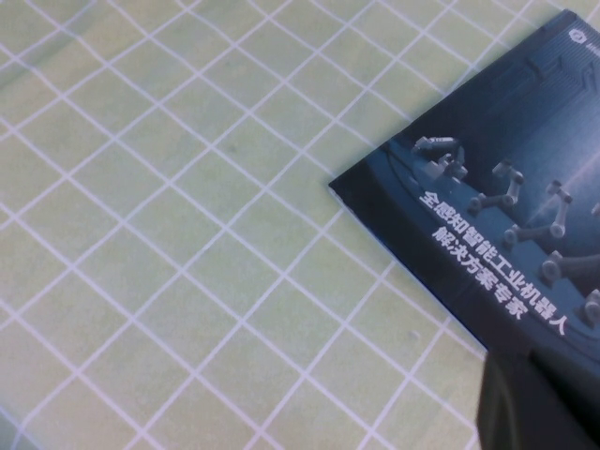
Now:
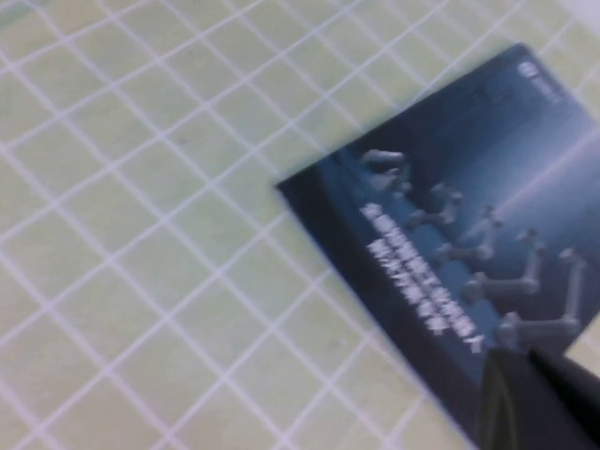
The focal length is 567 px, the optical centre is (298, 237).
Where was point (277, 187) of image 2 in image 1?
[331, 185]
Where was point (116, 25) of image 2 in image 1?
[157, 45]
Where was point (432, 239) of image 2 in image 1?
[498, 222]
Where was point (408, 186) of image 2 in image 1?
[463, 170]
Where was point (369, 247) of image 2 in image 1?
[434, 235]
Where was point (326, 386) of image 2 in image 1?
[407, 378]
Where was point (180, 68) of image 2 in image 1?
[222, 79]
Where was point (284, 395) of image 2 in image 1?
[365, 391]
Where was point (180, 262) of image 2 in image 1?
[245, 268]
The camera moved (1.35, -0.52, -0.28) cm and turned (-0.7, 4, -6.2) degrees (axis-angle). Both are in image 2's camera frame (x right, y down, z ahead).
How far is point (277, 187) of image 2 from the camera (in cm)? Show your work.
In image 1: (331, 185)
Lens distortion: small
Corrected for the turn = (331, 185) rotated by (0.7, -4, 6.2) degrees = (297, 180)
Parallax in x = 297 - 277 = 20 px
Pixels from centre = 297 - 298 = -1 px
Depth = (focal length · move right - pixels from centre · move ahead) / parallax = (567 · 1.35 - (-1) · (-0.28)) / 20 = (765.45 - 0.28) / 20 = 765.17 / 20 = 38.3 cm
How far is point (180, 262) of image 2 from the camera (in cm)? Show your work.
In image 1: (245, 268)
Lens distortion: small
Corrected for the turn = (245, 268) rotated by (0.7, -4, 6.2) degrees = (202, 253)
Parallax in x = 202 - 180 = 22 px
Pixels from centre = 202 - 298 = -96 px
Depth = (focal length · move right - pixels from centre · move ahead) / parallax = (567 · 1.35 - (-96) · (-0.28)) / 22 = (765.45 - 26.88) / 22 = 738.57 / 22 = 33.6 cm
